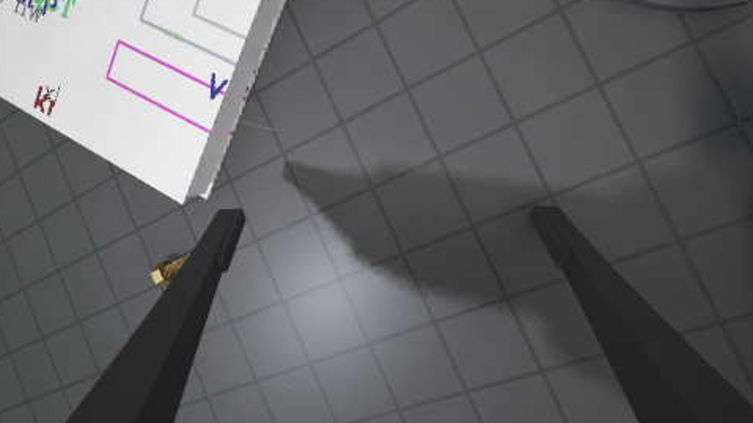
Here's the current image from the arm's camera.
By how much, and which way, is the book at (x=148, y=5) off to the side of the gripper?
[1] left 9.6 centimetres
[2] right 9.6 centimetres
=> [1]
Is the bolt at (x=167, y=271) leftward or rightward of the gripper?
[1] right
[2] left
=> [2]
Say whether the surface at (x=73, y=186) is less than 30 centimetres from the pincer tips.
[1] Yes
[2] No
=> [1]
